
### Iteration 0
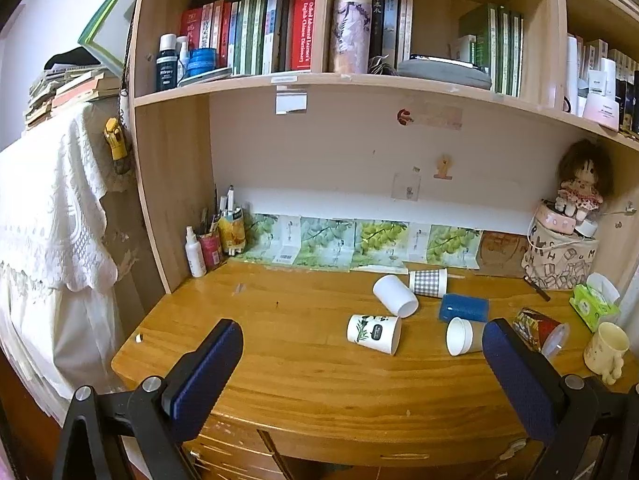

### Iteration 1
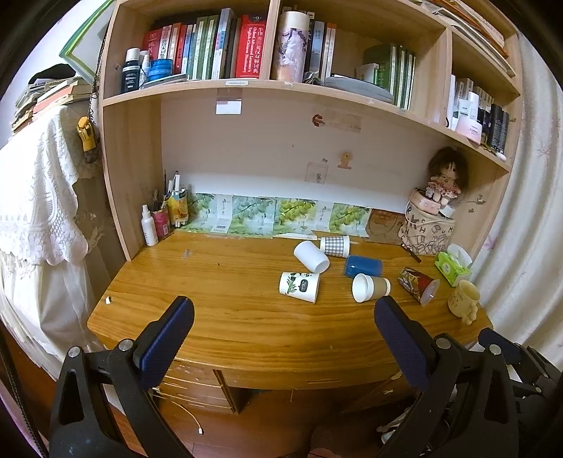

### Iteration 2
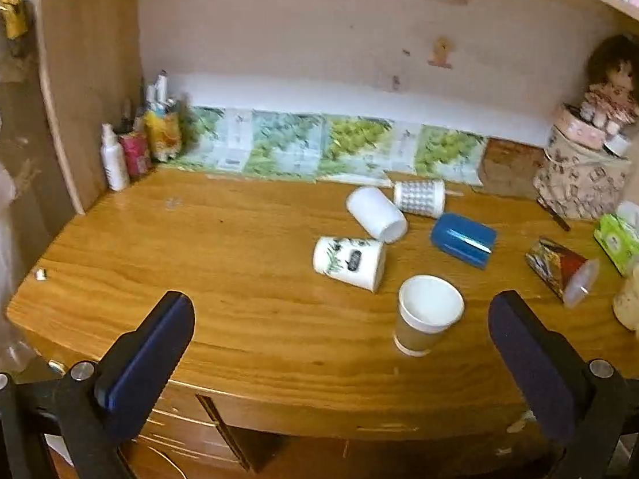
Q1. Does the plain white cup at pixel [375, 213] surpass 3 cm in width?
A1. Yes.

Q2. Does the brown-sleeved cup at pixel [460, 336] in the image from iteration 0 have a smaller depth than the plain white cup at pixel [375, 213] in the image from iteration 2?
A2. Yes.

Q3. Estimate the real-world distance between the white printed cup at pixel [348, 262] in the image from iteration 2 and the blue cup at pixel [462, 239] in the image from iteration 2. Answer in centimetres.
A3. 19.1 cm.

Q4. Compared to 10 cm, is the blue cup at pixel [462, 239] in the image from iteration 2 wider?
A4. No.

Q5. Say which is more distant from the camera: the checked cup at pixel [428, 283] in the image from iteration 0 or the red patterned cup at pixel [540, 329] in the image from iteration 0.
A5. The checked cup.

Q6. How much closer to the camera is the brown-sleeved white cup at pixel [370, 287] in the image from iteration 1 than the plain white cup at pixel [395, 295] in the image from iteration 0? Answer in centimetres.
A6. 10.5 cm.

